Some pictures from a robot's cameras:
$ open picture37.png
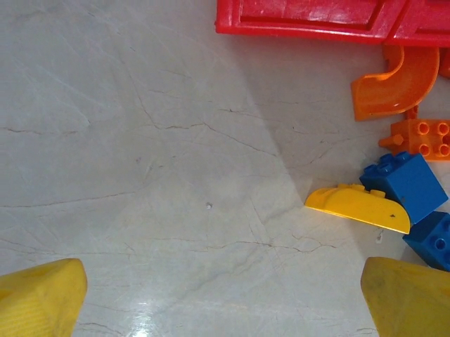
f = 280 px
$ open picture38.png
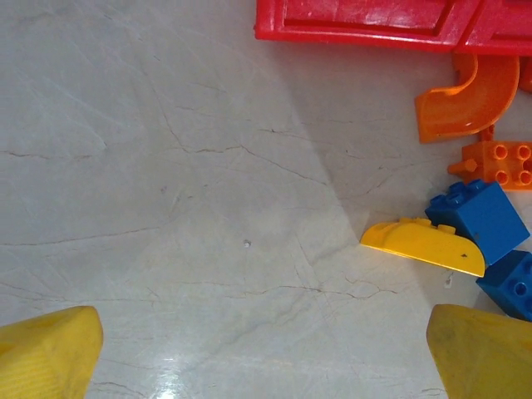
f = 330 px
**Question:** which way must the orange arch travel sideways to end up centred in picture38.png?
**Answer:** left

